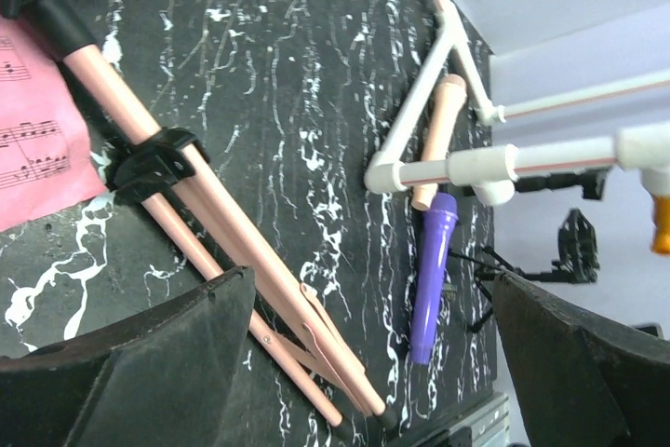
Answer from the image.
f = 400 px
1. Give me the side offset to the orange fitting, measured from the fingertips.
A) left: 25 cm
B) right: 25 cm
B) right: 25 cm
2. distance left right from fingers to the pink perforated sheet-music holder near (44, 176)?
A) left: 18 cm
B) right: 18 cm
A) left: 18 cm
3. Looking at the image, is the purple microphone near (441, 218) situated on the gripper's left or right?
A) right
B) left
A) right
4. How far forward must the end effector still travel before its fingertips come level with the pink perforated sheet-music holder?
A) 8 cm
B) 16 cm
A) 8 cm
